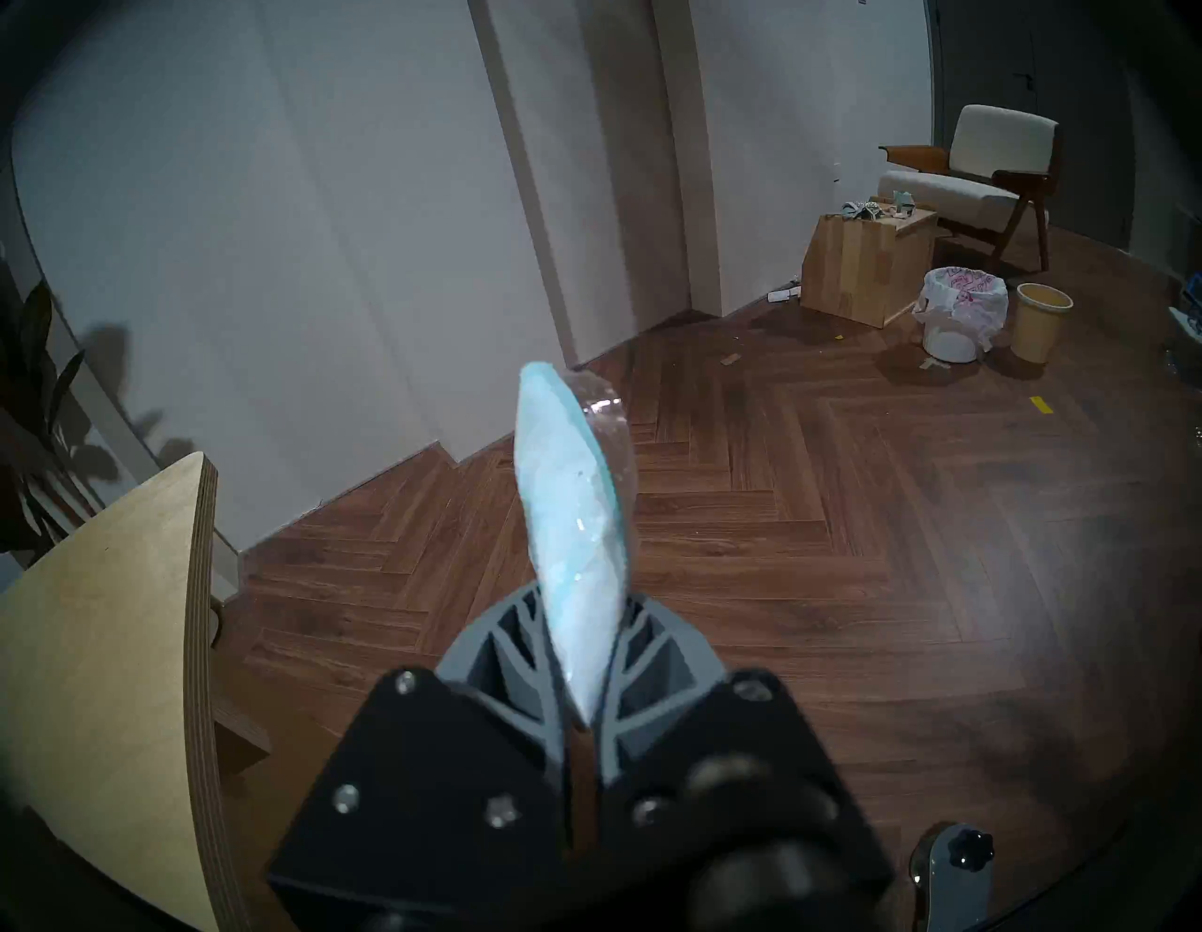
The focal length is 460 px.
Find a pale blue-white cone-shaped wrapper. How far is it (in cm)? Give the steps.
Pixel: (572, 521)
Edges: (528, 549), (632, 533)
Apparent span = sqrt((632 - 528)^2 + (549 - 533)^2) = 105 px
Actual span: about 2.3 cm
Distance from the camera = focal length * actual span / apparent span = 460 * 2.3 / 105 = 10.1 cm
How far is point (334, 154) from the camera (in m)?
0.971
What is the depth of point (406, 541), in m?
1.295
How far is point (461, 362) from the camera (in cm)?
139.8
